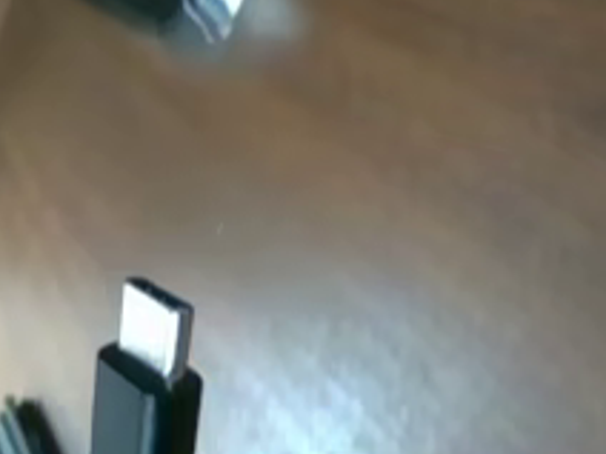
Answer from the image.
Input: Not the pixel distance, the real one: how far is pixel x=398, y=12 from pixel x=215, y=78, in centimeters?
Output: Approximately 13.8 cm
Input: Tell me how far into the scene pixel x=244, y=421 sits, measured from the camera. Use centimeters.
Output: Approximately 43.4 cm
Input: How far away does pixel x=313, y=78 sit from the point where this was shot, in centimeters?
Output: Approximately 45.7 cm
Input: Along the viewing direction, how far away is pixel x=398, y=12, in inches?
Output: Approximately 16.6 in
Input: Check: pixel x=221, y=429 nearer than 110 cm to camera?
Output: Yes
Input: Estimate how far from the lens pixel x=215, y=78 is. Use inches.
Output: Approximately 20.7 in
